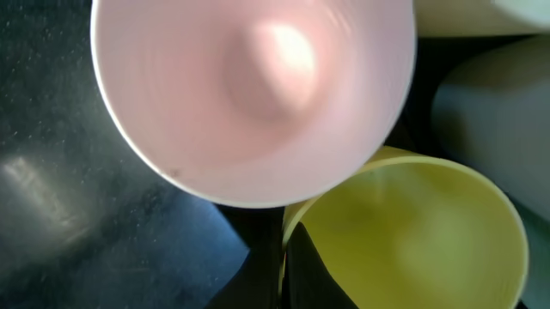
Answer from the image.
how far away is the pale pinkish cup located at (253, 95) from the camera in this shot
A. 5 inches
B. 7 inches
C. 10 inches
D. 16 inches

A.

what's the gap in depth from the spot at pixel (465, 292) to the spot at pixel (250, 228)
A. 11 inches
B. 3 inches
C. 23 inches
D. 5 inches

B.

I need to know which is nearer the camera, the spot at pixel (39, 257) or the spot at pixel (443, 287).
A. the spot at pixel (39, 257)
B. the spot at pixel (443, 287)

B.

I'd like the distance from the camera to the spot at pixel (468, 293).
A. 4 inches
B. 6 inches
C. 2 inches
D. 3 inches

A.

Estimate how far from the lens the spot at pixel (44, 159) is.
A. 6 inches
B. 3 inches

A.

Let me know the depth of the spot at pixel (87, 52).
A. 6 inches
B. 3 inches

A.

